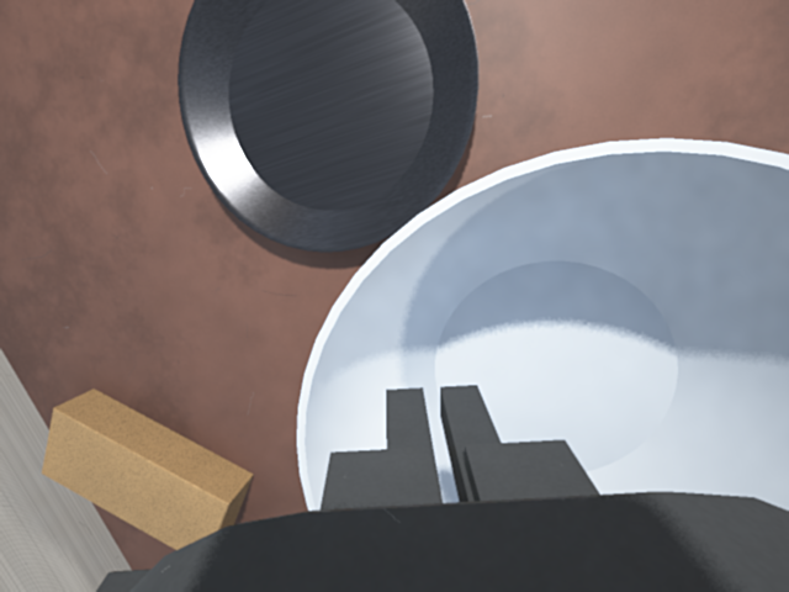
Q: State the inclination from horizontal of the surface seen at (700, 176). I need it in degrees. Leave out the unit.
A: 76
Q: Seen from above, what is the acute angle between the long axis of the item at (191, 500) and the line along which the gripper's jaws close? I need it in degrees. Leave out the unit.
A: 26
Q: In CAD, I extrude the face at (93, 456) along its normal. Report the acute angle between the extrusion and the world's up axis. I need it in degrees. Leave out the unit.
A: 0
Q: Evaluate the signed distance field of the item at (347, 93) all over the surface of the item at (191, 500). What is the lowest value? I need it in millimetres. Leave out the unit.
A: 168
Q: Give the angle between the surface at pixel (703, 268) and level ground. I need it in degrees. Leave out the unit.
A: 60
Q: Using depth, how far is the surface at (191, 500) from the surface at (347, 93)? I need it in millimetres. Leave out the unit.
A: 269
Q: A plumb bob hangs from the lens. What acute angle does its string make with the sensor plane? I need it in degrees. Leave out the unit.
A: 73
